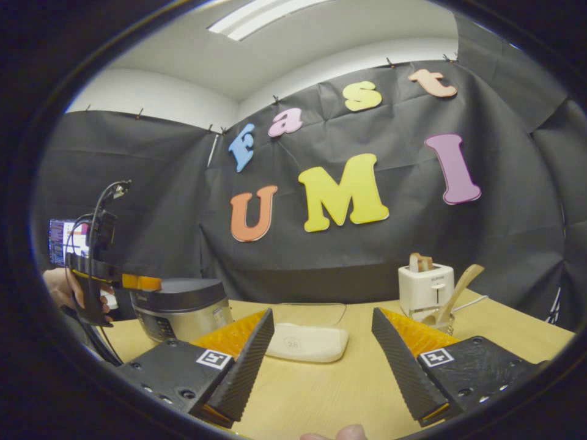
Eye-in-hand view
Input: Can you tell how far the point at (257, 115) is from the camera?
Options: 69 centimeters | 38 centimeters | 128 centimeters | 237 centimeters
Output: 128 centimeters
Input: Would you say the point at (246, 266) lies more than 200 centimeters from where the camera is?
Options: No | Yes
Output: No
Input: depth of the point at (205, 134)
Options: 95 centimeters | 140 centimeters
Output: 140 centimeters
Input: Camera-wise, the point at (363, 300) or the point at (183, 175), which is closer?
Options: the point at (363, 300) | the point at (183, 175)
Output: the point at (363, 300)
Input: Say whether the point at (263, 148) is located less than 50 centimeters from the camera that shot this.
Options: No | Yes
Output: No
